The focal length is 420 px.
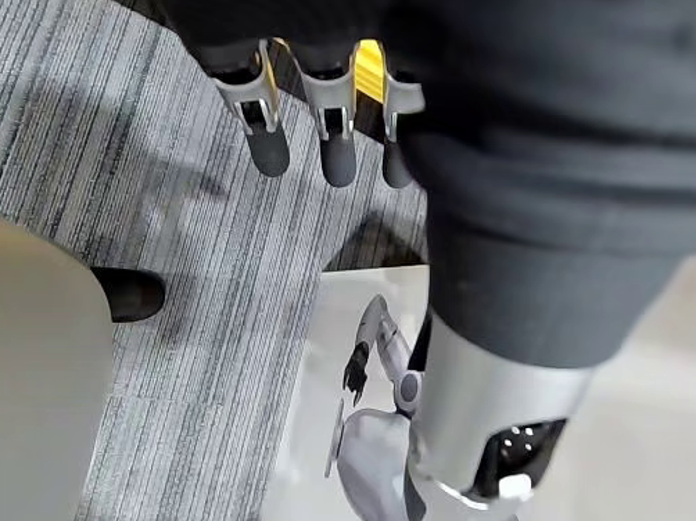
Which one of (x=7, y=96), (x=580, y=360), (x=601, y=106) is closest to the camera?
(x=601, y=106)

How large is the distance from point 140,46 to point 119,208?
0.229 meters

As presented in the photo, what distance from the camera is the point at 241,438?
623mm

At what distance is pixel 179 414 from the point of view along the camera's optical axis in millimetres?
591

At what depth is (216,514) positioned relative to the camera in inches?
23.57

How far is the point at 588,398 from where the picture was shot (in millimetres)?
247

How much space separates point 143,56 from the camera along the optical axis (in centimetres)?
62.8

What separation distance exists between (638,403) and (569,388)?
7.66 inches

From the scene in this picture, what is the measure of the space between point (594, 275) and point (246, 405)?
638mm

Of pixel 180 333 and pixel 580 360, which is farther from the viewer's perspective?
pixel 180 333

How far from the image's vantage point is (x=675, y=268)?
0.200ft

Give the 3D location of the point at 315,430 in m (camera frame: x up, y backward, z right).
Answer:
(-0.229, -0.566, -0.043)

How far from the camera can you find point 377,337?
491 millimetres

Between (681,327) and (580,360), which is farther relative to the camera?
(681,327)

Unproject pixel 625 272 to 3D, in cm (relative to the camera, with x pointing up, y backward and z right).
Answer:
(-0.2, -5.6, 3.9)

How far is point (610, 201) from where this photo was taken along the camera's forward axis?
0.165 feet

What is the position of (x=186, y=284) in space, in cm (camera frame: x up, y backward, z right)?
(-3.4, -61.2, -22.1)

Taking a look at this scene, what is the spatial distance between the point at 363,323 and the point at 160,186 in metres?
0.337

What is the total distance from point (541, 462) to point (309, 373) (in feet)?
1.844

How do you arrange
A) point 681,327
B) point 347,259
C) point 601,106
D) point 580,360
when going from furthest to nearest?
1. point 347,259
2. point 681,327
3. point 580,360
4. point 601,106

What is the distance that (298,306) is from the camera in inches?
26.80

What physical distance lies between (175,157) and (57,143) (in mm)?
130

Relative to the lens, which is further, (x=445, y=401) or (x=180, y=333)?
(x=180, y=333)
